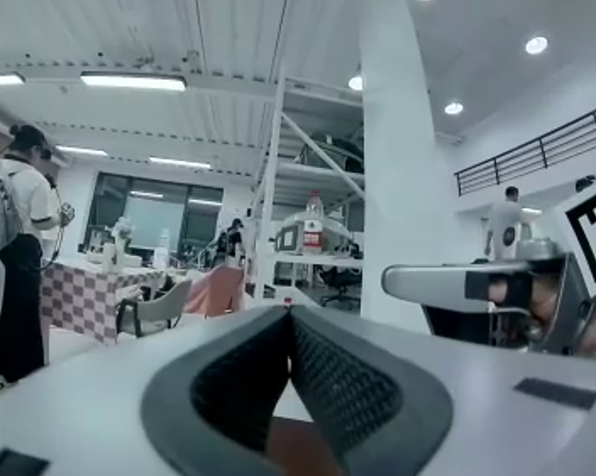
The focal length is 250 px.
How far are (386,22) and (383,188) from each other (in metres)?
0.97

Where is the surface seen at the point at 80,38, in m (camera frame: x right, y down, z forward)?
(-2.349, -2.013, 1.643)

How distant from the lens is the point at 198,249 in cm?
514.5

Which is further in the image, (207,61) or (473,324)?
(207,61)

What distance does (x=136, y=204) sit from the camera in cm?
488.7

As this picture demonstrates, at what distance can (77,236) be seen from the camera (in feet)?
14.88

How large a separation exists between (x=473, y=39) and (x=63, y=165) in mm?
9330

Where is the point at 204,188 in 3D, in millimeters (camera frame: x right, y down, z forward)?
(-2021, -1013, 5184)

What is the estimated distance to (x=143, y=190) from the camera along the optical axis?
16.088 ft

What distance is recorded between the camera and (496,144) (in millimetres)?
6053

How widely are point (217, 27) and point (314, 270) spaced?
5.03 m

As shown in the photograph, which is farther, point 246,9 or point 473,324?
point 246,9

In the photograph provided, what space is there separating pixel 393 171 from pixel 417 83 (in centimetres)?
50.8

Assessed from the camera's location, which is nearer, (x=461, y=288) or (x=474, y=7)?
(x=461, y=288)

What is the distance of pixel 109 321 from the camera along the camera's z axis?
4.490 ft

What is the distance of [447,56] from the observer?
13.872 ft

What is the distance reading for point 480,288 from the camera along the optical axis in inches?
5.95

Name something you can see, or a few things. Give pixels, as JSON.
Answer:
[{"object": "point", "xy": [290, 317]}]
